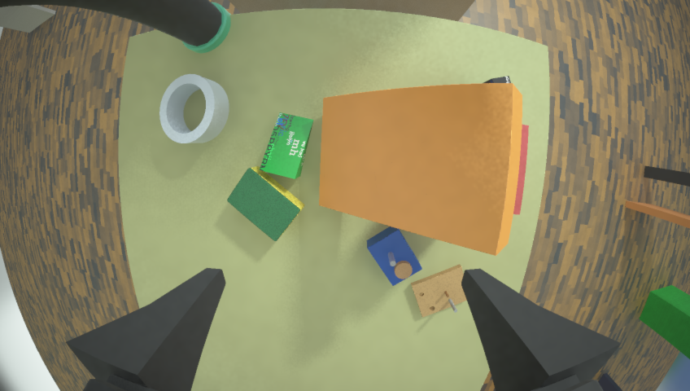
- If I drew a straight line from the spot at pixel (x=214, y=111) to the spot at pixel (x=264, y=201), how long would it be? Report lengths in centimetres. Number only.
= 14.9
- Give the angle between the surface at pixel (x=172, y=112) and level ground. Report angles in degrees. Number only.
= 90
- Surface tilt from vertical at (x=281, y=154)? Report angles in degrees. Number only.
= 67
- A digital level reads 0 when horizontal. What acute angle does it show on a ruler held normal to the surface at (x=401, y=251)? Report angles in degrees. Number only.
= 90
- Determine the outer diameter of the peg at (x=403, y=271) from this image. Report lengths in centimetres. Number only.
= 2.5
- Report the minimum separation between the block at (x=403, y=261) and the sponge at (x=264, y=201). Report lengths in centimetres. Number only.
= 10.8
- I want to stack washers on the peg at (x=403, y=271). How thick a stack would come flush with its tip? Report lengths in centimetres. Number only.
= 0.9
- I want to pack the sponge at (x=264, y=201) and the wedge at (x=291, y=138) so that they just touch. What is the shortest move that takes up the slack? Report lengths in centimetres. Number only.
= 0.6
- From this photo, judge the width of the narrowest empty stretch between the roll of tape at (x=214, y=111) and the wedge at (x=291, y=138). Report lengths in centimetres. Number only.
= 8.4
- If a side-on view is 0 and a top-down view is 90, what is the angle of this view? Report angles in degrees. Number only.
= 79
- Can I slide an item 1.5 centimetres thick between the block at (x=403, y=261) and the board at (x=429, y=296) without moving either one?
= Yes.
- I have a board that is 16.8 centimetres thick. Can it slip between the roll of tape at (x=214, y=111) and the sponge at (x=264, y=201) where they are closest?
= No.
